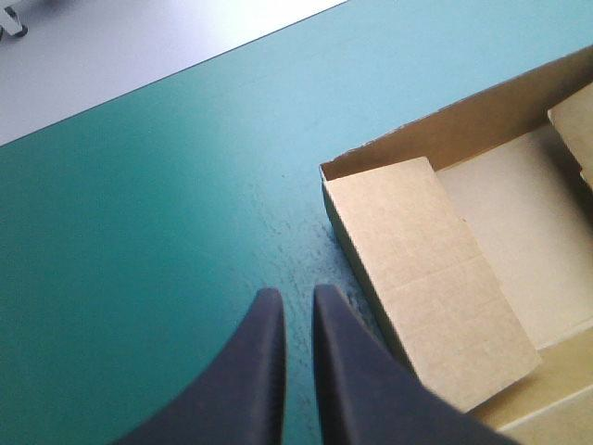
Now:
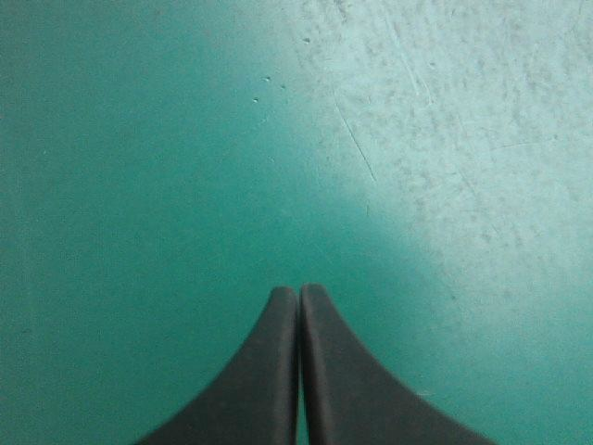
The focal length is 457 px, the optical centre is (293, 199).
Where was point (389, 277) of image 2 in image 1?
out of view
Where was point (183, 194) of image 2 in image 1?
out of view
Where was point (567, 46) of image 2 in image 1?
out of view
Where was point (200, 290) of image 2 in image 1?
out of view
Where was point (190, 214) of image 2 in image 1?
out of view
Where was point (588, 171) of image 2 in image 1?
out of view
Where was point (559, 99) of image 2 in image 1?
out of view
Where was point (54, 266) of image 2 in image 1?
out of view
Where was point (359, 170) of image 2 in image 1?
out of view
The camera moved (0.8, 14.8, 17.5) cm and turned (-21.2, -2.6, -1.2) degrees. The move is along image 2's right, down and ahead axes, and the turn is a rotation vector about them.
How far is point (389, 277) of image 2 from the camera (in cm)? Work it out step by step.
Same point in image 1: out of view, so can't triangulate
Depth by eye: about 24.6 cm
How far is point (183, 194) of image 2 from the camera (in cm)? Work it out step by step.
Same point in image 1: out of view, so can't triangulate
Depth by eye: about 26.8 cm
